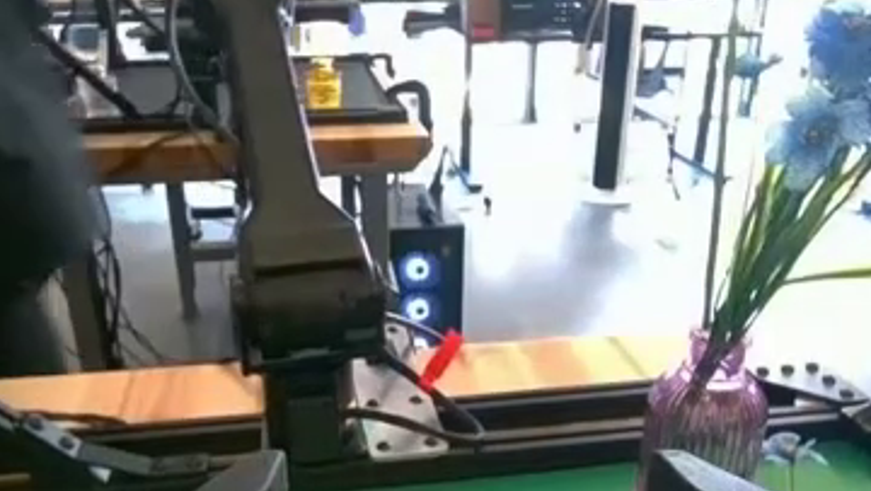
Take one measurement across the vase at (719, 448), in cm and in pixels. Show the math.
Actual span ≈ 5.9 cm
Edges: (644, 435), (761, 456)
Span in the image = sqrt((761 - 644)^2 + (456 - 435)^2) = 119 px
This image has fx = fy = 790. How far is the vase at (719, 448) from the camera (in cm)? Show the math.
Depth = focal length * actual span / span in the image = 790 * 5.9 / 119 = 39.2 cm
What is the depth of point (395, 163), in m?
1.416
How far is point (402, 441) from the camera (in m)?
0.497
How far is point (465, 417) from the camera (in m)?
0.515
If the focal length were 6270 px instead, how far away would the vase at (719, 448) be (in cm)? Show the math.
Depth = focal length * actual span / span in the image = 6270 * 5.9 / 119 = 310.9 cm
